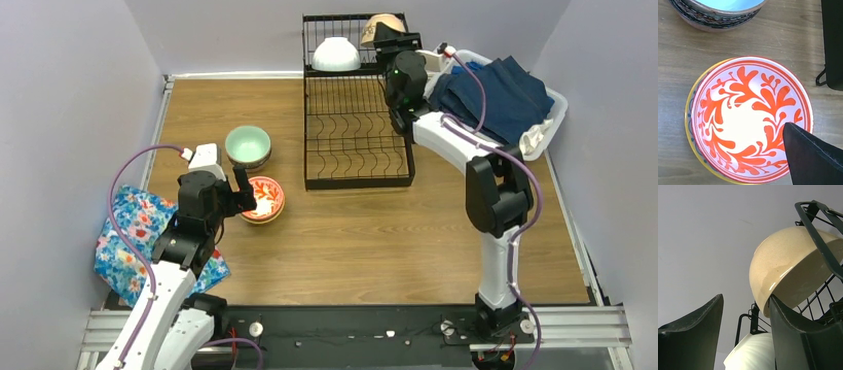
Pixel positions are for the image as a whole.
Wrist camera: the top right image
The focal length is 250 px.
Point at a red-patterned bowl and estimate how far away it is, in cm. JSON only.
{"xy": [750, 117], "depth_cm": 27.0}
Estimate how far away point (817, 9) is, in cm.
35.6
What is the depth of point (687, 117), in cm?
22.5
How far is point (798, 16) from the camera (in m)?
0.348
